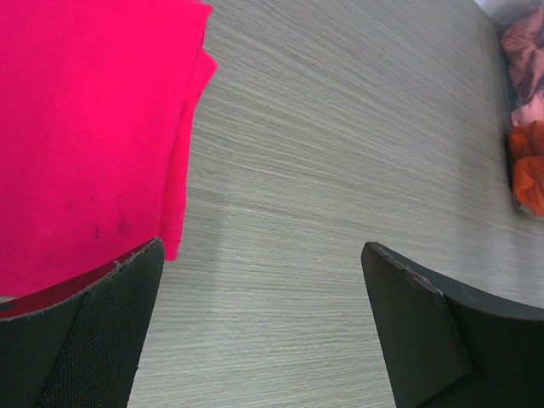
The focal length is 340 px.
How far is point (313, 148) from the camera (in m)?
0.318
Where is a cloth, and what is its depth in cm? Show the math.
Pixel: (522, 38)
Opposite edges: (522, 19), (522, 101)
Size in the image = 101 - 19 = 82 px
Real size ≈ 14.7 cm
Depth = focal length · real size / size in the image = 340 · 14.7 / 82 = 61.0 cm
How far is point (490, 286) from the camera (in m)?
0.483
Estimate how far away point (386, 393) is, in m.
0.328
